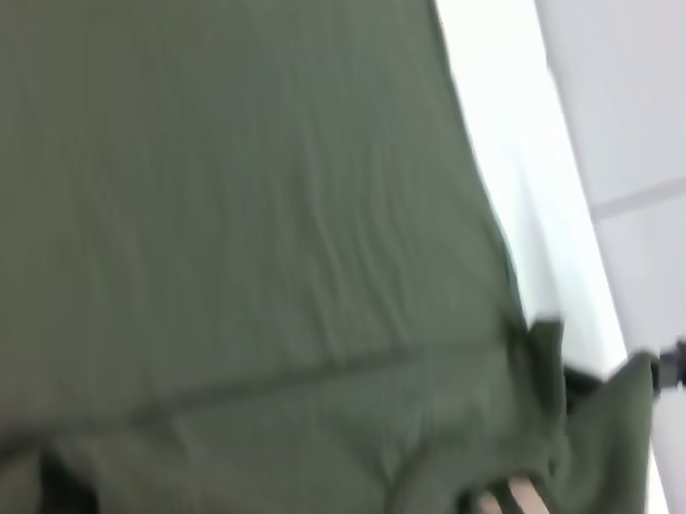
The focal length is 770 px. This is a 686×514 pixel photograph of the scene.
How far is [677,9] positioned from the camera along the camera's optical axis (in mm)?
830

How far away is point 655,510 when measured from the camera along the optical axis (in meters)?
0.79

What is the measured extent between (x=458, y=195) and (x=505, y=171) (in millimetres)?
119

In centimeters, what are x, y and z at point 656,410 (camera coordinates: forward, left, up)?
(84.5, -34.3, -16.8)

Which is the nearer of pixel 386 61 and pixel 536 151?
pixel 386 61

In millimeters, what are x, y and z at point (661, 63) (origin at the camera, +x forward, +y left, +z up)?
(839, -345, 210)

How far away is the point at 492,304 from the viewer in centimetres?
56.1

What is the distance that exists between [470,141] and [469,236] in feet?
0.30

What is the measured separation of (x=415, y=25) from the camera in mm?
581

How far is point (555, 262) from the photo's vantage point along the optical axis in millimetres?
721

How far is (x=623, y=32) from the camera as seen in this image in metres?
0.86

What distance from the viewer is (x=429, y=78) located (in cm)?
57.6

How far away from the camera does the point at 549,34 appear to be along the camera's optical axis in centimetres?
91.1

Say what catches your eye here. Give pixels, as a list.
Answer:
- shirt (233, 204)

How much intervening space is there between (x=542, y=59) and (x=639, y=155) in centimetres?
15.7

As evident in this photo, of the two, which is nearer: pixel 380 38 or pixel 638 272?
pixel 380 38

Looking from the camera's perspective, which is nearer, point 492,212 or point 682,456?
point 492,212

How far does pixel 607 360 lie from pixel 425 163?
0.37 metres
